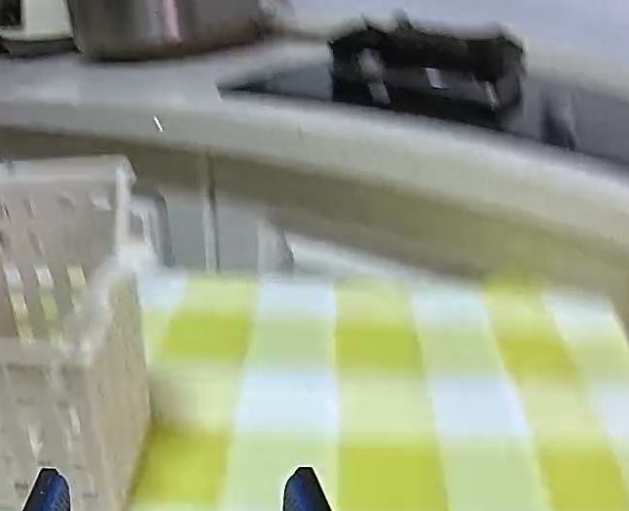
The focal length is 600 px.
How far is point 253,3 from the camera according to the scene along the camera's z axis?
0.928 meters

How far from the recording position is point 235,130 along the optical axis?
0.550 m

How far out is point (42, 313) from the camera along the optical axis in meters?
0.273

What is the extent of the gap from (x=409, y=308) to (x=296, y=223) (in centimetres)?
19.0

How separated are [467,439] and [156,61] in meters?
0.743

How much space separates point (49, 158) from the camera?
0.724 m

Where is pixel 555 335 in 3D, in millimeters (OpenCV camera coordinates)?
(180, 52, 418)

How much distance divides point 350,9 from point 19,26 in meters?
0.613

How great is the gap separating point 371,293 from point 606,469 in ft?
0.714

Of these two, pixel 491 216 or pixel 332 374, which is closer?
pixel 332 374

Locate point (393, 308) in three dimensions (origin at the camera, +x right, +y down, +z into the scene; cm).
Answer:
(5.8, 3.7, 43.7)

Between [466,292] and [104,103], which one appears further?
[104,103]

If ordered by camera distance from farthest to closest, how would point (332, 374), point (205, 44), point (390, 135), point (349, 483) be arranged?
point (205, 44) → point (390, 135) → point (332, 374) → point (349, 483)

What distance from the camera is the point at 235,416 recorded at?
1.068 ft

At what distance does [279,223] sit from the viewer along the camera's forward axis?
601mm

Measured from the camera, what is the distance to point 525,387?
364 millimetres

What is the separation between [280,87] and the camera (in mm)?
647

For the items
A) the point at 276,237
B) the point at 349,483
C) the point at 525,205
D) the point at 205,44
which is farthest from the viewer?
the point at 205,44

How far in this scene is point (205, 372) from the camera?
0.358 metres

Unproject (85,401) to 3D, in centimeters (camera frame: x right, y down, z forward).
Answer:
(-8.3, 5.3, 20.5)

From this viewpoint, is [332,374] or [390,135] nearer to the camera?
[332,374]

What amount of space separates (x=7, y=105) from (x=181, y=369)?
52.9 centimetres

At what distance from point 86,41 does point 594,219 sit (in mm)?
771
